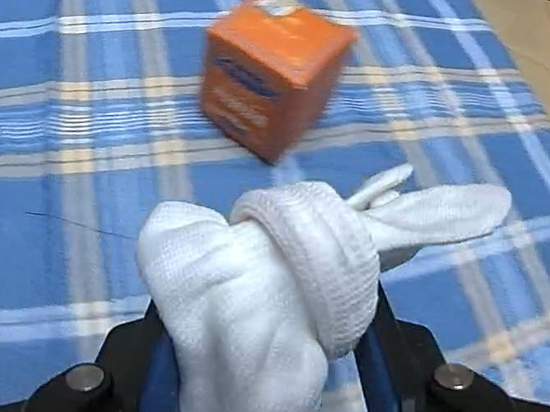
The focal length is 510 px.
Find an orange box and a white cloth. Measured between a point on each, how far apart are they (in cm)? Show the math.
Orange box: at (275, 58), depth ≈ 18.4 cm
White cloth: at (266, 292), depth ≈ 9.5 cm
Offset across the image ≈ 6.1 cm
Depth offset = 18.4 − 9.5 = 8.9 cm
Distance = √(offset across the image² + depth offset²) = √(6.1² + 8.9²) = 10.8 cm
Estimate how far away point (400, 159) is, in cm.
23.6
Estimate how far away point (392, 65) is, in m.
0.278
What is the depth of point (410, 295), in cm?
19.4
